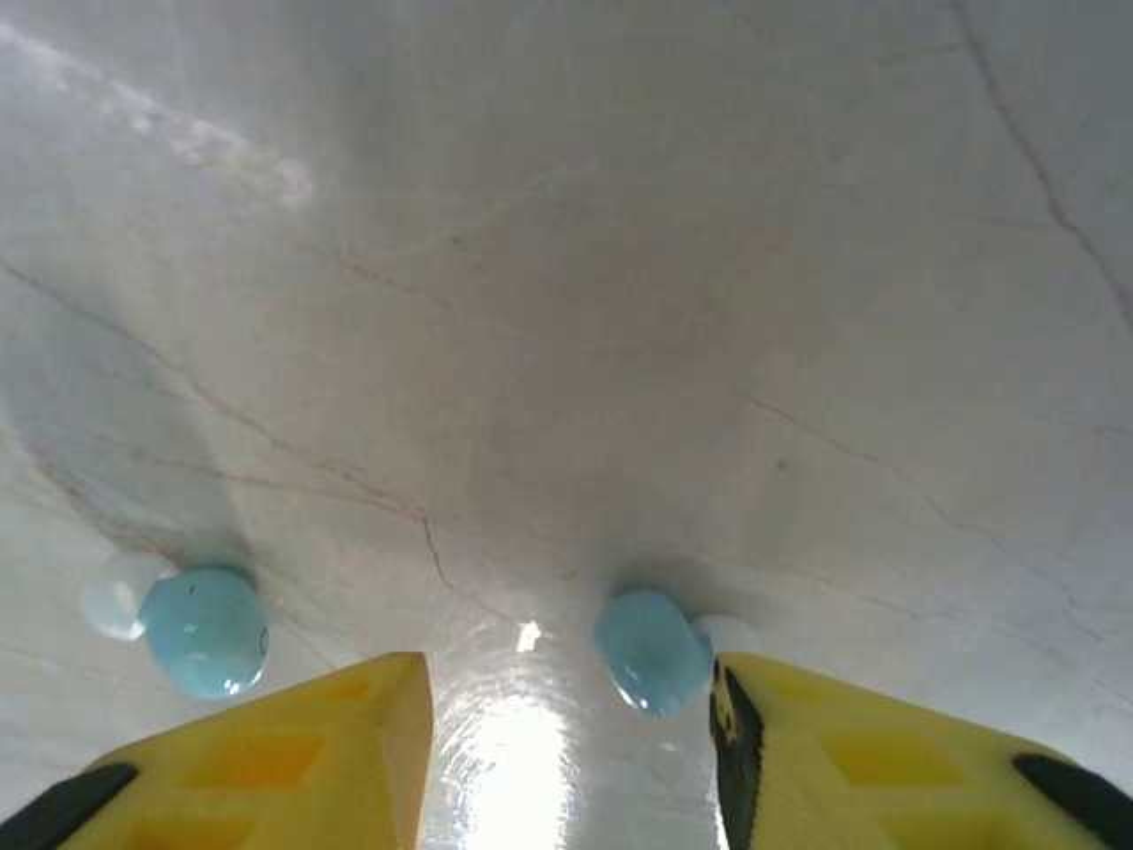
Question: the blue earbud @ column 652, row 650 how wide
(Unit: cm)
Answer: 1.9 cm or so.

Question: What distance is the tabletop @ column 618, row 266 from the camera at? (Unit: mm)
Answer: Maybe 72 mm.

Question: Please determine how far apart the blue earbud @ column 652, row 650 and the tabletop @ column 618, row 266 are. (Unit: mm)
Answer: Around 56 mm.

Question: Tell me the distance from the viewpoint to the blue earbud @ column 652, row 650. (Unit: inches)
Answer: About 3.9 in.

